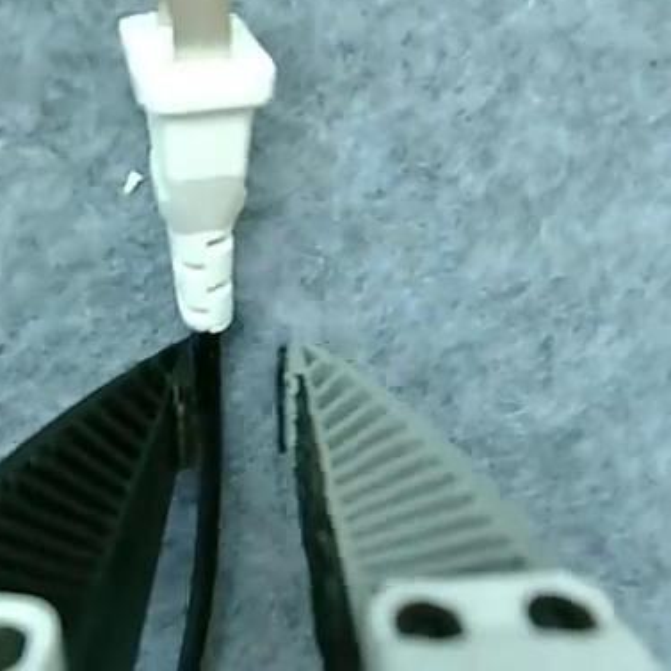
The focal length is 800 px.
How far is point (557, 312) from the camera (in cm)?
12.8
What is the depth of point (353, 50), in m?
0.105
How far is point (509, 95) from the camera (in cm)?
11.1
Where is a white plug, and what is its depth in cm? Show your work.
Pixel: (202, 73)
Edge pixels: (146, 118), (274, 91)
Apparent span = √((274 - 146)² + (118 - 91)²) = 131 px
Physical span ≈ 1.4 cm
Depth = focal length · physical span / apparent span = 800 · 1.4 / 131 = 8.5 cm
